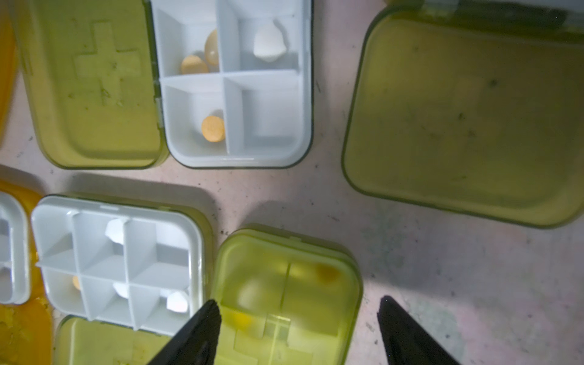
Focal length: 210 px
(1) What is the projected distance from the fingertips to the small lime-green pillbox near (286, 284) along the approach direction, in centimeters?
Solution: 0.7
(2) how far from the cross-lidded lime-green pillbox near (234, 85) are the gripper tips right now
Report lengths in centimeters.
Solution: 9.6
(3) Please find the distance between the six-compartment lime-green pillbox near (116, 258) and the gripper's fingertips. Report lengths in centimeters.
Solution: 11.1
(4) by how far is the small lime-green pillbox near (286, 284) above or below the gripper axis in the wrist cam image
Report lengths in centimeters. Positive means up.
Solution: 0.5
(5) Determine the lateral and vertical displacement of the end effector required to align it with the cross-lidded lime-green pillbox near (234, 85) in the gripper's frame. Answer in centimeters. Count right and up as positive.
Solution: (-2.7, 8.5)
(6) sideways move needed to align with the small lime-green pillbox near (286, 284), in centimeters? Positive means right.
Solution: -0.4
